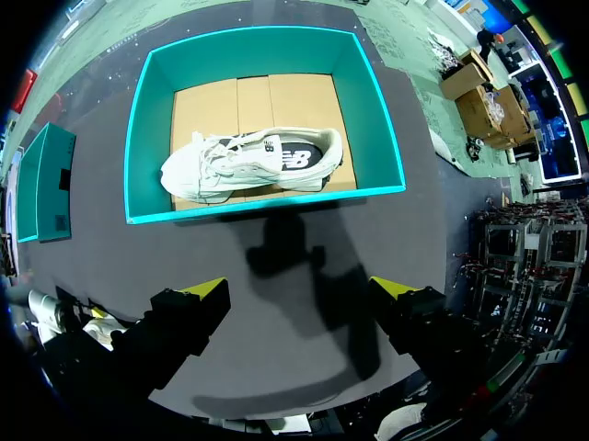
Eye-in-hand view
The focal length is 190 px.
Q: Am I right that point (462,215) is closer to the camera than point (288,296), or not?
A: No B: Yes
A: A
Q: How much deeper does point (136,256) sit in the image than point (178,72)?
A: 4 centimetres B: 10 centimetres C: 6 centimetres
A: A
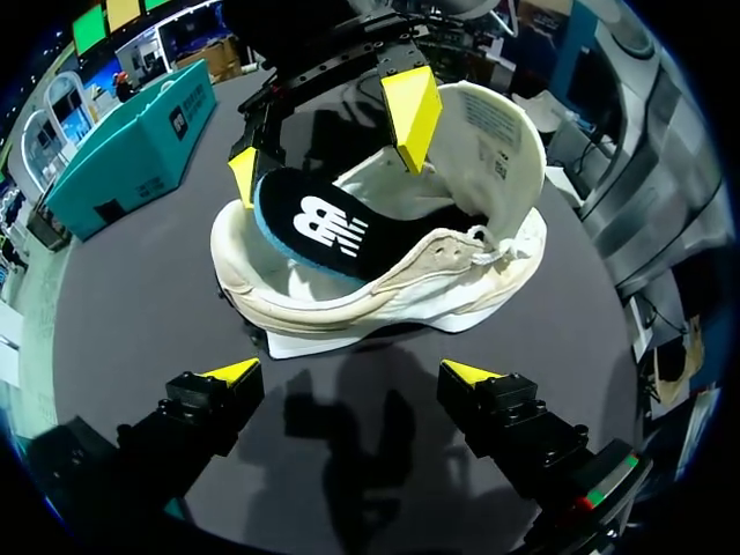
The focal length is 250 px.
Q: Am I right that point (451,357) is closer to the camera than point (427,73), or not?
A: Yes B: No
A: B
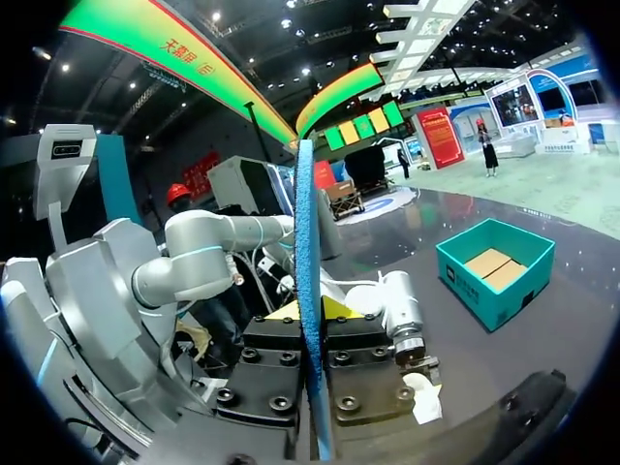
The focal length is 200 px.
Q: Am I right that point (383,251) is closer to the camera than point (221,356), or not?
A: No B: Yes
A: A
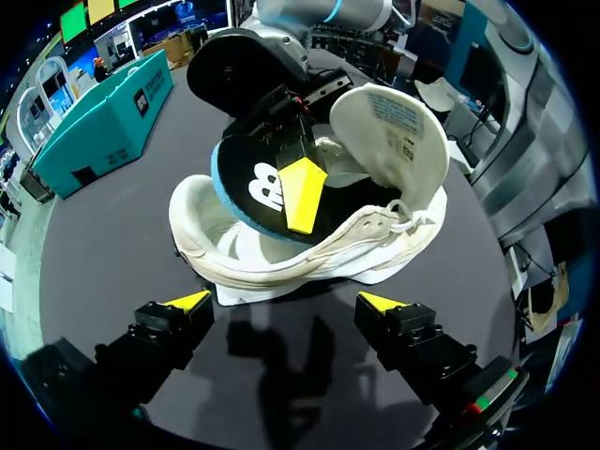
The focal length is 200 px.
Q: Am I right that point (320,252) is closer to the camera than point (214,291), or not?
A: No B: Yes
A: B
